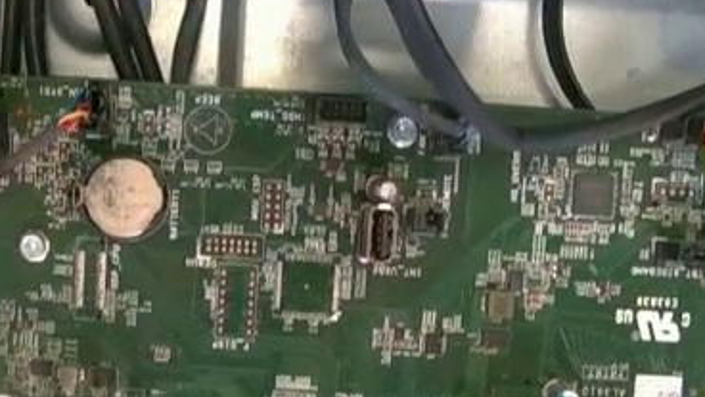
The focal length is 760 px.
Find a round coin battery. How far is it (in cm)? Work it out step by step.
Pixel: (125, 200)
Endpoints: (83, 199), (165, 199)
Size in pixels = 165 - 83 = 82 px
Physical size ≈ 2.1 cm
Depth = focal length · physical size / size in pixels = 760 · 2.1 / 82 = 19.5 cm
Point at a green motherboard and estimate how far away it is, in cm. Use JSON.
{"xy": [317, 294], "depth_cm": 20.1}
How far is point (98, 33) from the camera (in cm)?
21.0
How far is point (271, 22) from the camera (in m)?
0.210
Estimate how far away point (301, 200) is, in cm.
20.0
